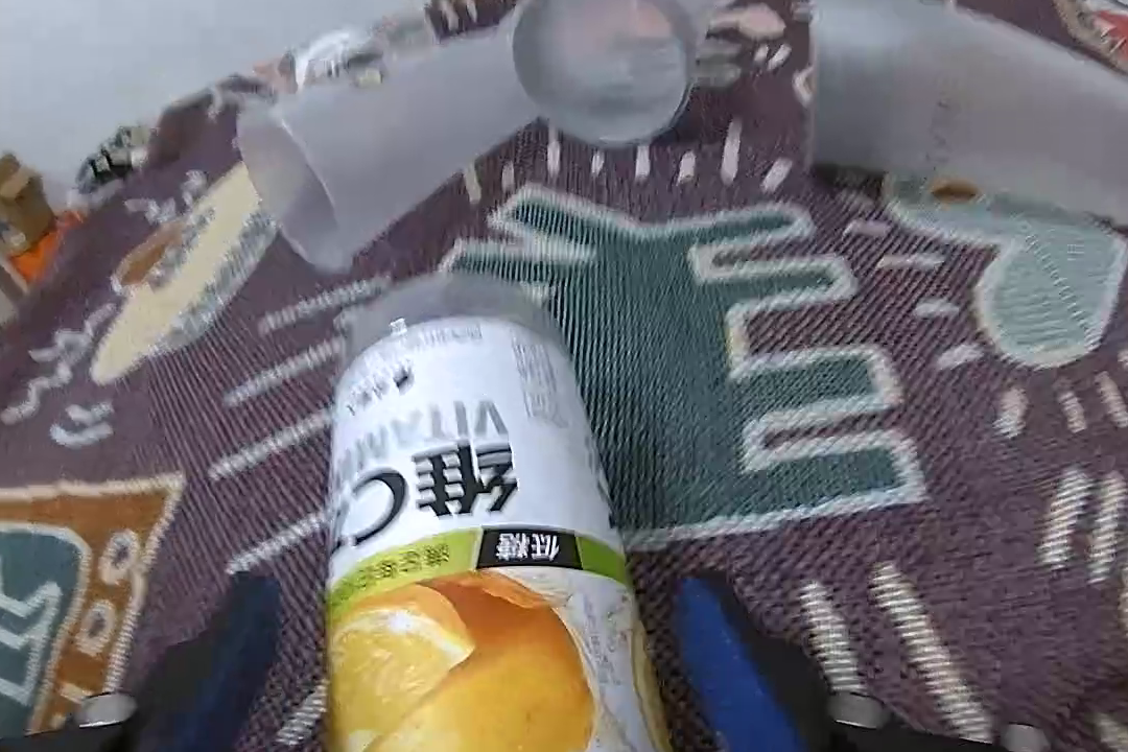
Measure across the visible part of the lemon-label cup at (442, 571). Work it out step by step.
Physical size ~ 5.4 cm
Edge pixels: (327, 584), (621, 552)
Size in the image = sqrt((621 - 327)**2 + (584 - 552)**2) = 296 px
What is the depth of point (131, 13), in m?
1.497
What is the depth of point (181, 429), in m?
0.252
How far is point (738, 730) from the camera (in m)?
0.082
